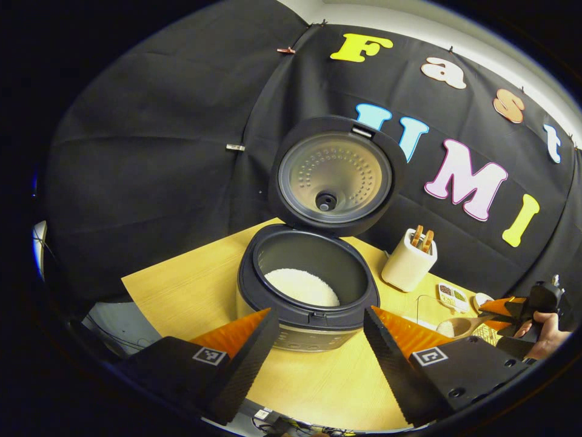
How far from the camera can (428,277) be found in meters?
0.611

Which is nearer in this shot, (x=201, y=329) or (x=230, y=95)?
(x=201, y=329)

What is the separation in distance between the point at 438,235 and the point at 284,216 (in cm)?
71.1

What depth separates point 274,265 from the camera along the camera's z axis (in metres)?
0.391

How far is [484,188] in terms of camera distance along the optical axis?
500 millimetres

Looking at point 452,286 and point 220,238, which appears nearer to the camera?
point 452,286

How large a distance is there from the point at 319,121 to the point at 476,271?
1.021m

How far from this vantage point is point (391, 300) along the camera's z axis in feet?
1.514

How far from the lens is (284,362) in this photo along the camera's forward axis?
0.244 meters

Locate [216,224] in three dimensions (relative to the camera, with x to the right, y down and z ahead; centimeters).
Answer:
(-42.8, 3.9, 104.5)

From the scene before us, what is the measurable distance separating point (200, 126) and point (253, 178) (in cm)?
43.0

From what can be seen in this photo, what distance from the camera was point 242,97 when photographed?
2.571 feet

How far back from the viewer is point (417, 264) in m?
0.460

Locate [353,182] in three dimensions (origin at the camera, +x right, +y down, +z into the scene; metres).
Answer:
(0.113, -0.077, 0.339)

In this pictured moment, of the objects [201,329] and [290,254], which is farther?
[290,254]

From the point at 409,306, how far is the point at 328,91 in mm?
1080

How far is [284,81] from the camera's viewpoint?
32.67 inches

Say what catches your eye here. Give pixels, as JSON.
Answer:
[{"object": "rice cooker", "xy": [308, 303]}, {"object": "spoon bowl", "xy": [459, 326]}]
